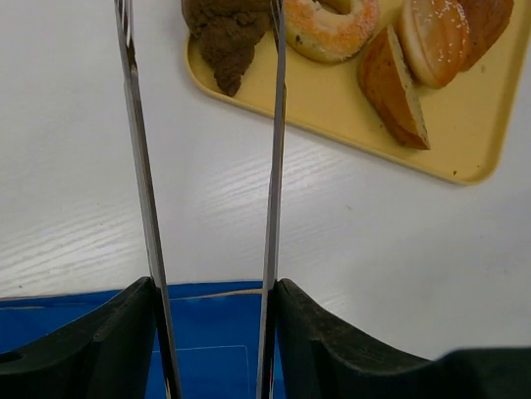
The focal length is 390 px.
**Question:** the depth at the donut at (328, 36)? No need to be exact.
**Answer:** Roughly 31 cm.

**Question:** How big is the bun at (384, 79) along its longest side? No need to be exact.
**Answer:** Roughly 9 cm.

**Question:** Can you tell me whether the bun at (384, 79) or the yellow plastic tray is closer to the camera?
**Answer:** The bun.

